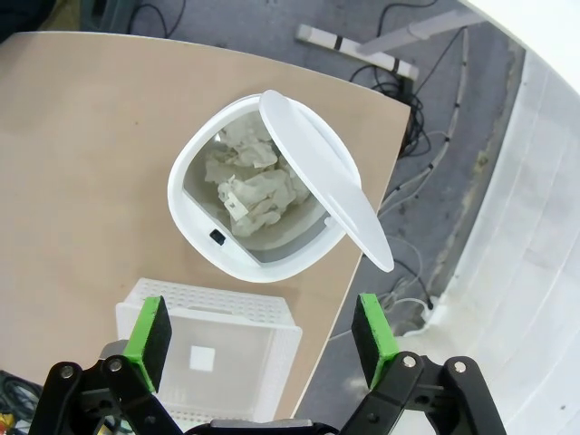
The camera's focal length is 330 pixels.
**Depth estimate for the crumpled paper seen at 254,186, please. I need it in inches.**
12.8

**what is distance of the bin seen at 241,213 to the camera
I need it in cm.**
33.2

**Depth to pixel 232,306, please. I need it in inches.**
14.8

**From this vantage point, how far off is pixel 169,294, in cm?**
36.7

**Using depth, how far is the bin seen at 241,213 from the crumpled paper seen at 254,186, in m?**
0.031

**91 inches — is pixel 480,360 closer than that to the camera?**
Yep

